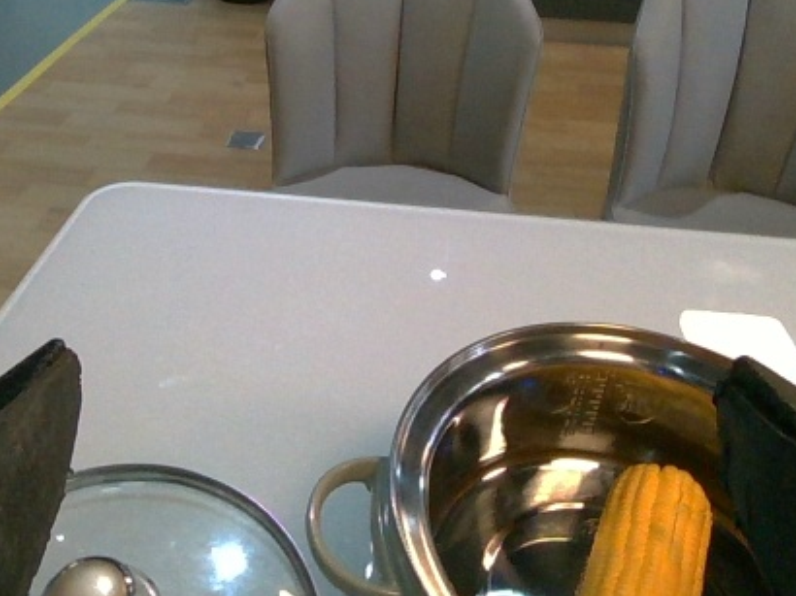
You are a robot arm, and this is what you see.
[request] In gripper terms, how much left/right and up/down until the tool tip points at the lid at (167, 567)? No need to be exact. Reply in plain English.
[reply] 10 cm to the left and 34 cm down to line up with the lid at (167, 567).
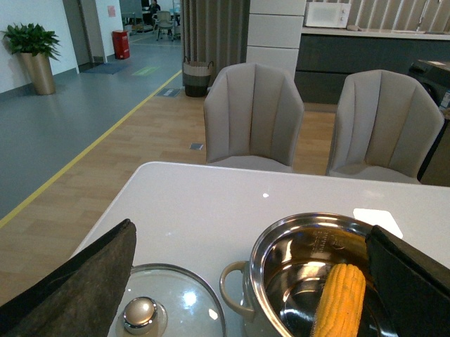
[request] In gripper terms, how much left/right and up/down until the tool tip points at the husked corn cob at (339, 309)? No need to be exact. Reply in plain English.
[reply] 13 cm to the right and 23 cm down to line up with the husked corn cob at (339, 309).
